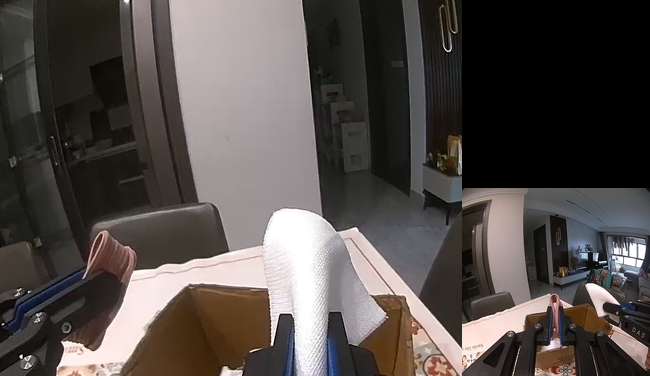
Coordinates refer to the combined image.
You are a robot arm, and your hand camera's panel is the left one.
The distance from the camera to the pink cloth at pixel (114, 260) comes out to 150 mm.
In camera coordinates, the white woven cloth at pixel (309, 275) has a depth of 107 mm.
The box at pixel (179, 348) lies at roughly 298 mm from the camera.
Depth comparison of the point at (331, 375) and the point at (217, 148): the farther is the point at (217, 148).
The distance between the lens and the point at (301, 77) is 1332 mm.
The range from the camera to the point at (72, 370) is 420 mm.
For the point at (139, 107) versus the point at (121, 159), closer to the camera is the point at (139, 107).
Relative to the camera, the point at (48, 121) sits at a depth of 1467 mm.
